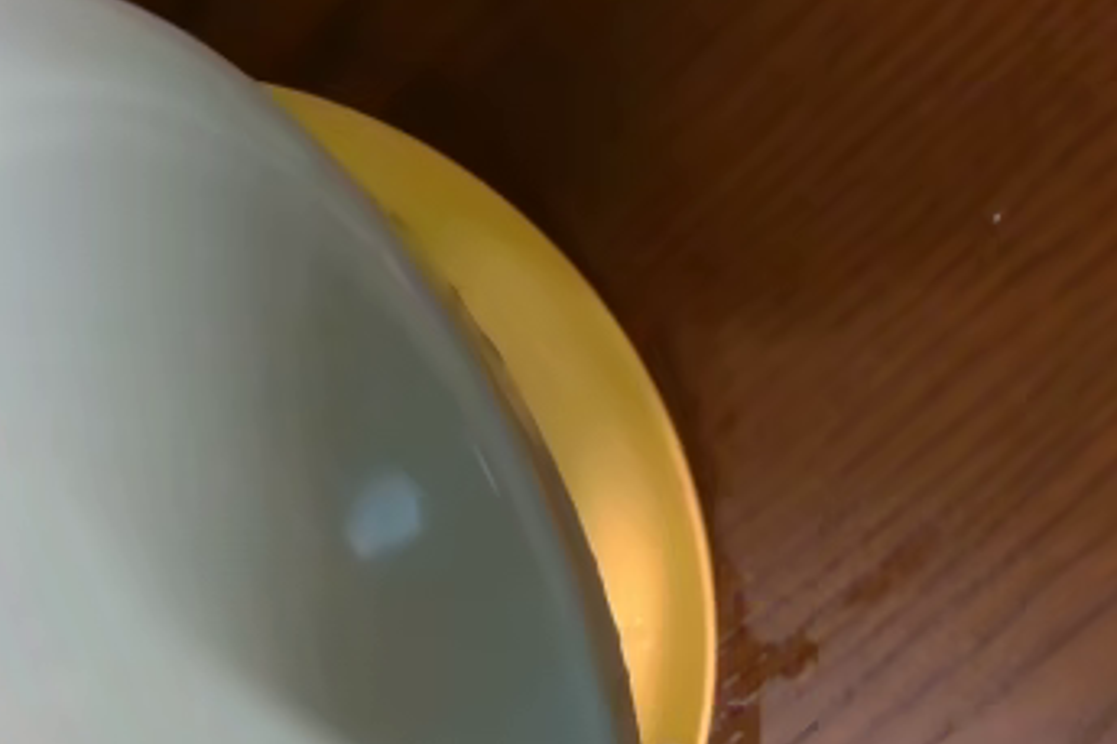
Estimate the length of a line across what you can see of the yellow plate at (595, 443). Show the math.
Physical size ≈ 11.1 cm
Edges: (404, 135), (716, 686)
Size in the image = √((716 − 404)² + (686 − 135)²) = 633 px
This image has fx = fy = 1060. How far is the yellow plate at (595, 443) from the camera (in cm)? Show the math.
Depth = focal length × physical size / size in the image = 1060 × 11.1 / 633 = 18.6 cm
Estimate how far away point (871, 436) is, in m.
0.184
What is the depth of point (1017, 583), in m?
0.184
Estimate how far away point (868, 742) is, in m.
0.189
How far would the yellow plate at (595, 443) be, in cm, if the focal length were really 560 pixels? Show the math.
Depth = focal length × physical size / size in the image = 560 × 11.1 / 633 = 9.8 cm
